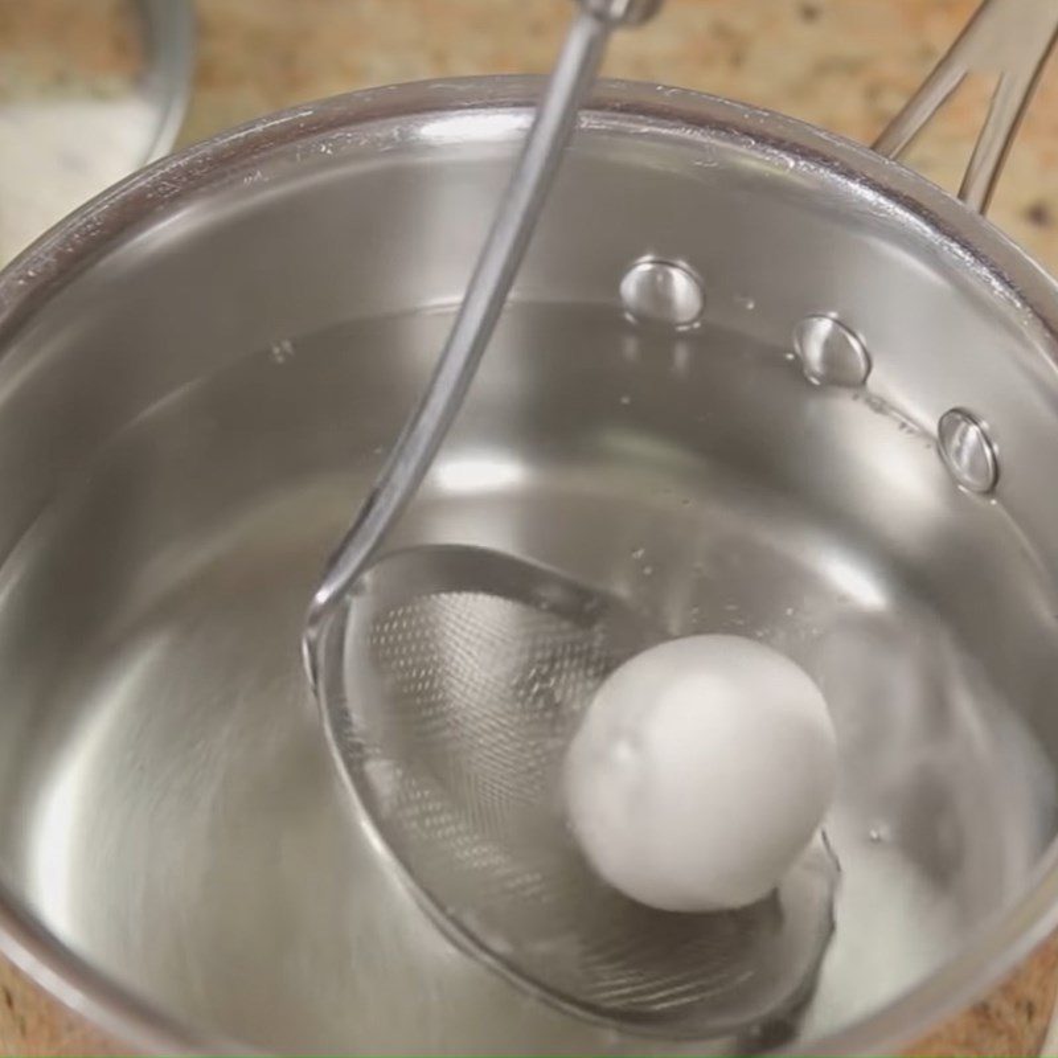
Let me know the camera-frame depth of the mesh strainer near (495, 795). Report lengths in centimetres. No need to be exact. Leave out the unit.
48
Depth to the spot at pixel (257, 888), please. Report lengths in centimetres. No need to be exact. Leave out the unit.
48
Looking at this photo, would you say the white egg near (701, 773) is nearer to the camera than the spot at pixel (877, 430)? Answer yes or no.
yes
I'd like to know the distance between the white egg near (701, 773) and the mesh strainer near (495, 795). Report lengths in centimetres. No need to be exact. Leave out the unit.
5
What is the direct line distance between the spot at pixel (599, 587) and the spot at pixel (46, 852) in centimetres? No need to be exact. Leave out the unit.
11
